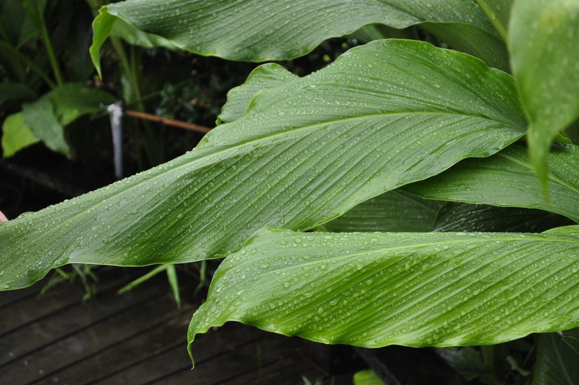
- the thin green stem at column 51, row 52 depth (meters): 1.184
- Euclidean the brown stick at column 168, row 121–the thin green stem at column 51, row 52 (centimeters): 31.5
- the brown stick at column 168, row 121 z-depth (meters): 0.965
